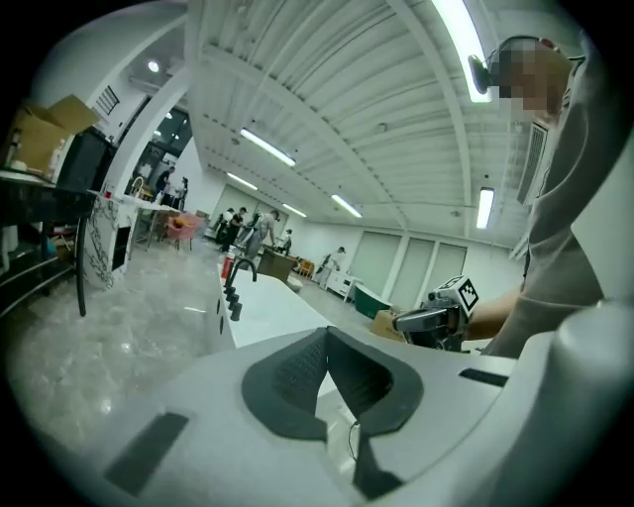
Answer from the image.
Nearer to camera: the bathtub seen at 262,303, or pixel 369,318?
bathtub seen at 262,303

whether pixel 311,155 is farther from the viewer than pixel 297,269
No

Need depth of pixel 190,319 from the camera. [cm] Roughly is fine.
111

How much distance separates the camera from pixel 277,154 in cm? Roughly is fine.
252

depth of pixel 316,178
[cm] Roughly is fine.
380

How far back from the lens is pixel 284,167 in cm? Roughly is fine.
363

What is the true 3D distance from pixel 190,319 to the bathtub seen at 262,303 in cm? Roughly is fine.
90

